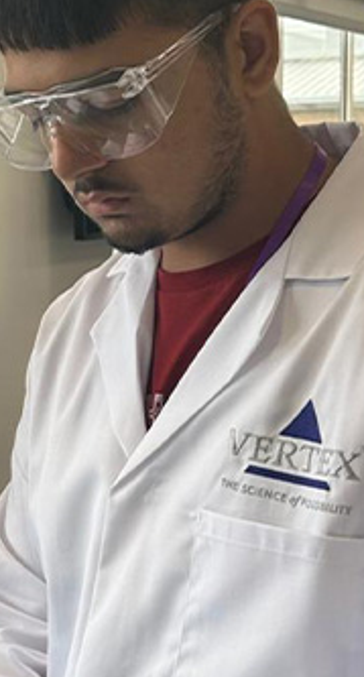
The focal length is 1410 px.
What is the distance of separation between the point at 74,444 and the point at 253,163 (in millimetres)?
322

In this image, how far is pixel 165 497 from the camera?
48.8 inches

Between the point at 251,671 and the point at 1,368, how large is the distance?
2.71m

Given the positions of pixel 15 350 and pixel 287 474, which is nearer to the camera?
pixel 287 474

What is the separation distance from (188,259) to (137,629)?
359mm

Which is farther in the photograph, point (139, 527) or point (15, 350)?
point (15, 350)

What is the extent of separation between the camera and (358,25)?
6580 millimetres

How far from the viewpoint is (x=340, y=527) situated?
1.13m

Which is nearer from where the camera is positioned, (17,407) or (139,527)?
(139,527)

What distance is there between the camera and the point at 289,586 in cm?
114

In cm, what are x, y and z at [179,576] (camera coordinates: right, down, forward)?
(0, 20, 120)

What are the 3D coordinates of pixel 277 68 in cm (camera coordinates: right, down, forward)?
(8, -23, 125)

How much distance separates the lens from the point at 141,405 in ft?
4.32

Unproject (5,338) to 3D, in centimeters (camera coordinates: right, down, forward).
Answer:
(-48, 0, 380)

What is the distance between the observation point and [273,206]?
4.25 feet

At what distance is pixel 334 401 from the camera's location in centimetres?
115

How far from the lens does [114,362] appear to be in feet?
4.49

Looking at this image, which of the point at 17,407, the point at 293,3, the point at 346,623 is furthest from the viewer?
the point at 293,3

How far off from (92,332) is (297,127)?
0.29m

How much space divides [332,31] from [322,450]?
5.81 m

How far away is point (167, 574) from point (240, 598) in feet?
0.26

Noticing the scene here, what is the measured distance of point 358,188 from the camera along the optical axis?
1.26 m

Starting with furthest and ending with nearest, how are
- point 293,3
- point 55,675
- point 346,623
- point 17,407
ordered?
point 293,3 → point 17,407 → point 55,675 → point 346,623
